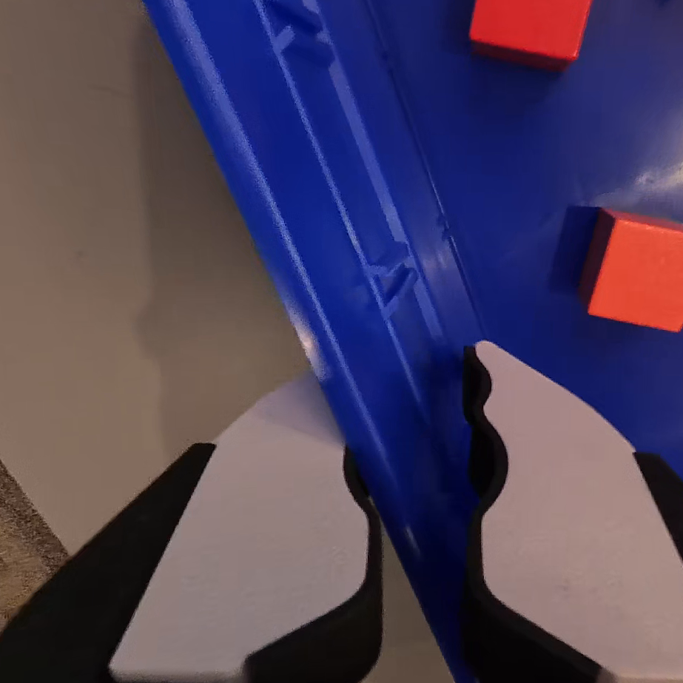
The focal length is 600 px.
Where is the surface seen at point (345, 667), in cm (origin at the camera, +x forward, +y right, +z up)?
(7.0, 0.1, -4.0)

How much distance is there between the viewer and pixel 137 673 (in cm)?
6.4

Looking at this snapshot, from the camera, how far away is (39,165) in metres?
0.205

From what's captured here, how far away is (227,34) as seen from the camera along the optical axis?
3.55 inches

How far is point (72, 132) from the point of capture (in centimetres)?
20.0

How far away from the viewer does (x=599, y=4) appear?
15.0cm

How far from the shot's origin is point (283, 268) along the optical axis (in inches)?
3.54

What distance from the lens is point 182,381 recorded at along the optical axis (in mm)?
218

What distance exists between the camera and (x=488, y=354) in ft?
0.384

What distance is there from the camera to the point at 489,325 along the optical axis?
0.181 m
